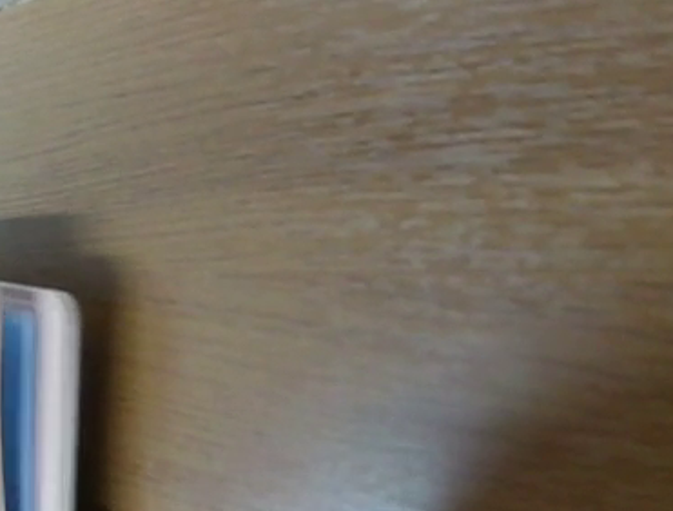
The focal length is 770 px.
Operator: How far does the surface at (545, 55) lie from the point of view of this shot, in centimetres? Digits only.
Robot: 9.5
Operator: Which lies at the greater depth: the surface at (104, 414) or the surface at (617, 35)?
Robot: surface at (104, 414)
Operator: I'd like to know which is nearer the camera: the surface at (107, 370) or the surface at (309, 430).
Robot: surface at (309, 430)
